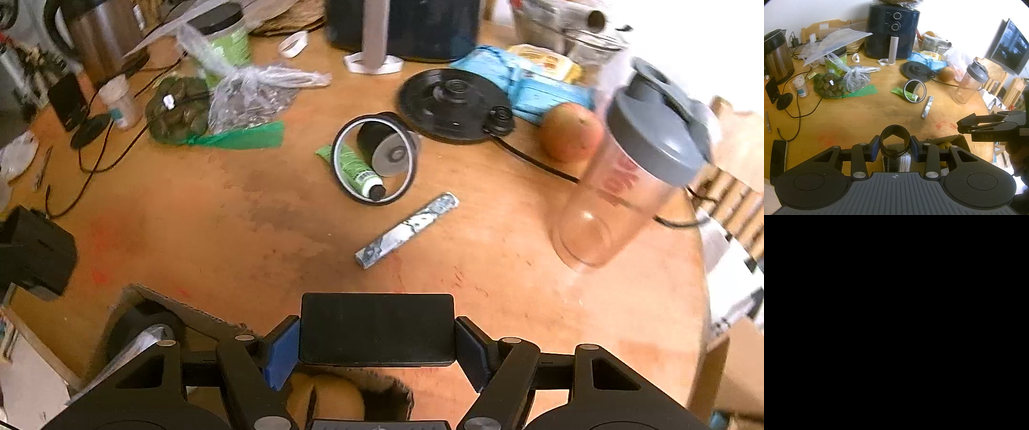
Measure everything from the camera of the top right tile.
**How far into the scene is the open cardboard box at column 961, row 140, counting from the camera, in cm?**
31.1 cm from the camera.

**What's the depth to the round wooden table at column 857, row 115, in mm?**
378 mm, roughly.

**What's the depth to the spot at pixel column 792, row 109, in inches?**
Depth: 13.5 in.

